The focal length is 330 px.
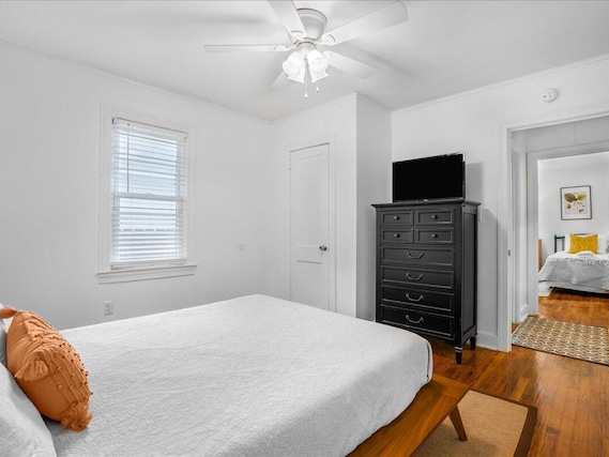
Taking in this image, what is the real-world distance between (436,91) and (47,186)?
3.65m

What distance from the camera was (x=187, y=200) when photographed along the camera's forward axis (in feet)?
11.9

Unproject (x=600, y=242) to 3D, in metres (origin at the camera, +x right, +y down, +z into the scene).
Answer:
(5.65, 0.27, 6.31)

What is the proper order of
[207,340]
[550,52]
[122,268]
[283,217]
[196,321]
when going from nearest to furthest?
[207,340] < [196,321] < [550,52] < [122,268] < [283,217]

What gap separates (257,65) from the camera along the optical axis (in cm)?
290

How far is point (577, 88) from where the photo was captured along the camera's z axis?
2.80 metres

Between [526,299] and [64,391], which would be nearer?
[64,391]

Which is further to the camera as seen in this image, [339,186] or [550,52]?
[339,186]

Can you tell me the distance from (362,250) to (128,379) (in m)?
2.70

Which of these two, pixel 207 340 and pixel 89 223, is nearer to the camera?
pixel 207 340

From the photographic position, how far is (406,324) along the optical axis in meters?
3.18

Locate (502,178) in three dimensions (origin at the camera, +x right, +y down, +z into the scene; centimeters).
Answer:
(190, -48, 318)

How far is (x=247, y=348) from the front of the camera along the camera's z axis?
158cm

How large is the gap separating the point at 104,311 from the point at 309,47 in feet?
9.26

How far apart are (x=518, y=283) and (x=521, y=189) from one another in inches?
46.9

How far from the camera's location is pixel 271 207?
4.46m

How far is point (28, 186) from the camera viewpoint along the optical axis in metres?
2.67

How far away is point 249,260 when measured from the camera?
423 cm

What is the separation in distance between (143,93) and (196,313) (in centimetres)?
235

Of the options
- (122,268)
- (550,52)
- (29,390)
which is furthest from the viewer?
(122,268)

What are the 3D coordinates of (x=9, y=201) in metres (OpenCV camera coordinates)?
(-2.26, -0.20, 2.59)

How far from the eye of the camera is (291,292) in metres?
4.22

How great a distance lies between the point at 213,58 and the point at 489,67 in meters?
2.38
